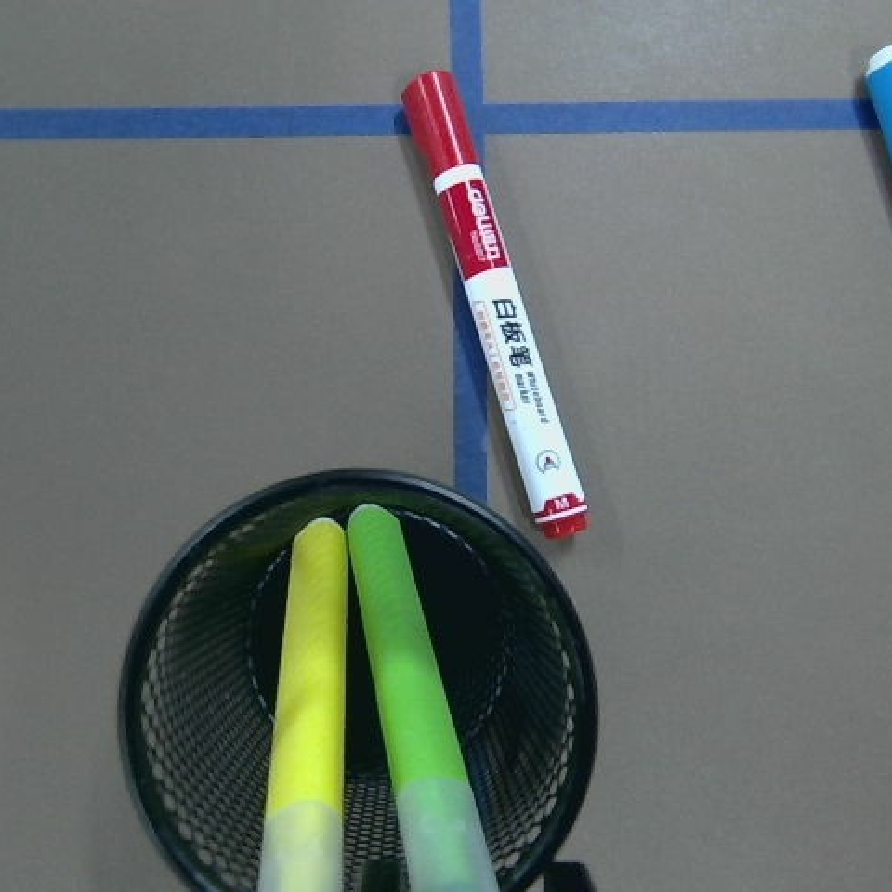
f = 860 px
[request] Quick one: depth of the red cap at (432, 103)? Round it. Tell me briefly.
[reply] Depth: 26 cm.
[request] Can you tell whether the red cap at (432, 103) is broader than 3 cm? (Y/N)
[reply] N
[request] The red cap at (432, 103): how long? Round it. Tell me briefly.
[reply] I'd say 3 cm.
